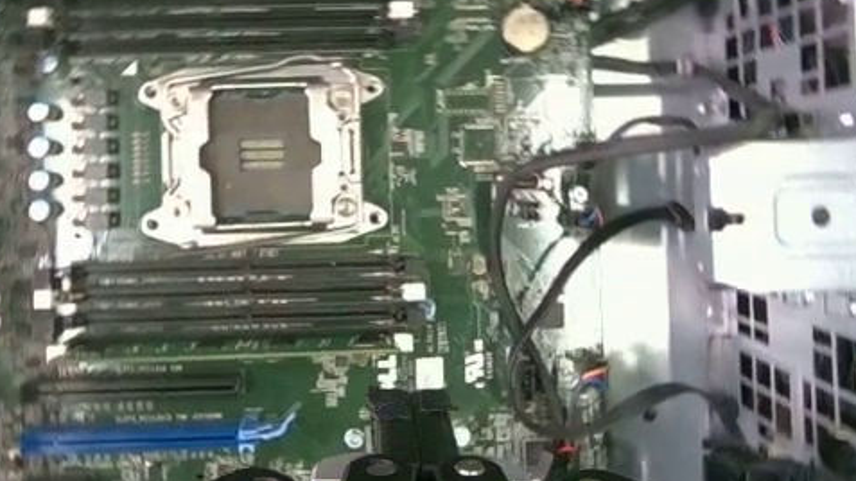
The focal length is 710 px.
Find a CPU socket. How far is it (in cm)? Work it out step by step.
Pixel: (261, 140)
Endpoints: (161, 156), (360, 149)
Apparent span = sqrt((360 - 161)^2 + (156 - 149)^2) = 199 px
Real span: about 8.4 cm
Depth = focal length * real span / apparent span = 710 * 8.4 / 199 = 30.0 cm
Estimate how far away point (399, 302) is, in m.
0.294
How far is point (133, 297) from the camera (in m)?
0.295
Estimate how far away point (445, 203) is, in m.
0.302
